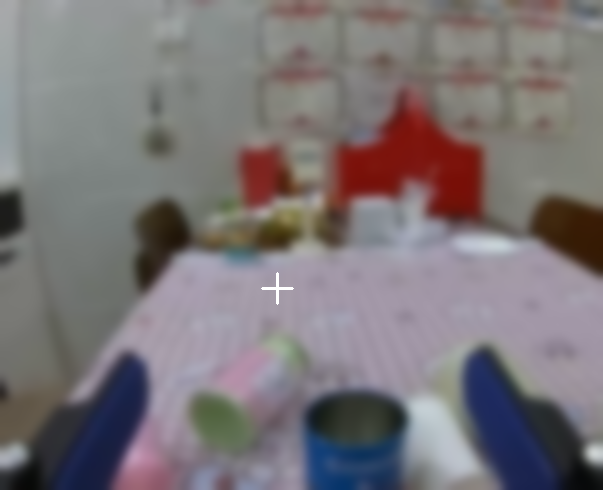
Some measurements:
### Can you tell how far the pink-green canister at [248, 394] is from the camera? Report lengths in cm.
Around 40.4 cm

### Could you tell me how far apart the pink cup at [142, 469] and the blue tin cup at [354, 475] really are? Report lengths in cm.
Around 16.4 cm

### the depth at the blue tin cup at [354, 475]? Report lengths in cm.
Around 25.8 cm

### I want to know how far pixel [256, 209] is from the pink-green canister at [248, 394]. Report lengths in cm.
Around 92.0 cm

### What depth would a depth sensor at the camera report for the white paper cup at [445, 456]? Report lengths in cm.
Around 31.5 cm

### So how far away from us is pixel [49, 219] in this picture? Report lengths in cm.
Around 150.6 cm

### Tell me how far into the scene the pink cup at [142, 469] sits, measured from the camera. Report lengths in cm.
Around 31.9 cm

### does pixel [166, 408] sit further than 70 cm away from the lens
No

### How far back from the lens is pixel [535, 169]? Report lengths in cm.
Around 150.3 cm

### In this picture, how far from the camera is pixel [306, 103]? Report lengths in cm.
Around 143.7 cm

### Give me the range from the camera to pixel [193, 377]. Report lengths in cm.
Around 54.0 cm

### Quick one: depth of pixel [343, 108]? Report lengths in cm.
Around 144.3 cm

